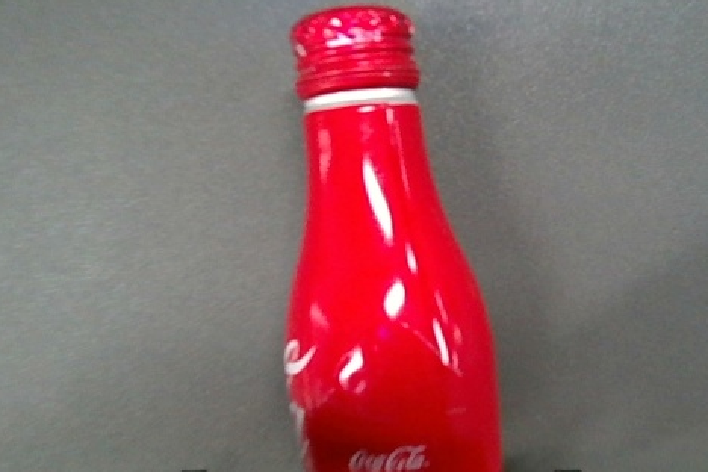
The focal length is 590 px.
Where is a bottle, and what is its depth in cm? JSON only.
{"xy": [391, 368], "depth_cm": 12.6}
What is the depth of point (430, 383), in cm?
12.7
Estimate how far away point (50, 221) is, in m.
0.17
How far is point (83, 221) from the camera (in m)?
0.17
